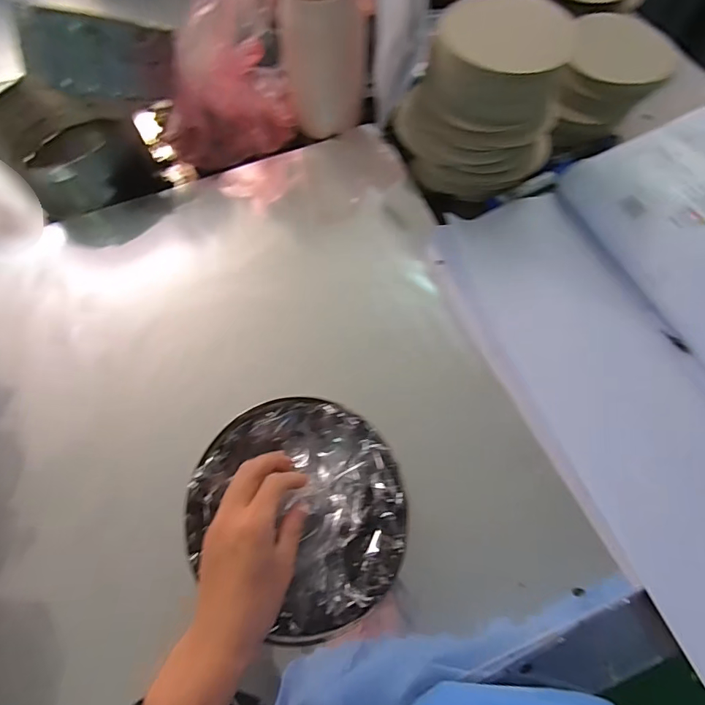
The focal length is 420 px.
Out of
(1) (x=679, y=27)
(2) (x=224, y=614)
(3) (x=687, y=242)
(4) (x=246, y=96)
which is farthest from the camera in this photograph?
(1) (x=679, y=27)

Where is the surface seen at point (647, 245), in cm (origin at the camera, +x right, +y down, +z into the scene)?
(32.3, -11.8, 47.5)

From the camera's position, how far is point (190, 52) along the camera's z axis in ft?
1.629

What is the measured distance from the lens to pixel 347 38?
0.510 meters

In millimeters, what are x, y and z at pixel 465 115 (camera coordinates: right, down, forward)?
(120, -254, 456)

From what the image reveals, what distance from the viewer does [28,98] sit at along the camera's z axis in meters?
0.547

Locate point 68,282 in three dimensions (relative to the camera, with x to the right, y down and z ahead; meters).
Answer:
(-0.348, -0.085, 0.501)

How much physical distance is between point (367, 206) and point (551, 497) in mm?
531

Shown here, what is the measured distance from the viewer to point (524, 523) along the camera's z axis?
58.7 centimetres

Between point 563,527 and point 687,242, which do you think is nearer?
point 687,242

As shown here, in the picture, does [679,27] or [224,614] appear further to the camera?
[679,27]

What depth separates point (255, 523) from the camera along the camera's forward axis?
0.298 meters

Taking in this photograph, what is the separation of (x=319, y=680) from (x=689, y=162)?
2.282 ft

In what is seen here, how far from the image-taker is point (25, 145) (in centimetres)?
56.8

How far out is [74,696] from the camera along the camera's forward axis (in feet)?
1.150

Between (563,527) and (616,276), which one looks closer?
(616,276)

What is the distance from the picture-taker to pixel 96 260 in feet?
1.755

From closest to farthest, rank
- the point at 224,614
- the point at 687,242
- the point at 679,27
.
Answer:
the point at 224,614, the point at 687,242, the point at 679,27

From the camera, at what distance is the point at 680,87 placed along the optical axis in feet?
2.042

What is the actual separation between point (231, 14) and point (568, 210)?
0.456 m

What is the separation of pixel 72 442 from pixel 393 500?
0.323 m

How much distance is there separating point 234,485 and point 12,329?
13.62 inches

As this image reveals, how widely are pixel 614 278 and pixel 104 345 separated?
1.898 feet
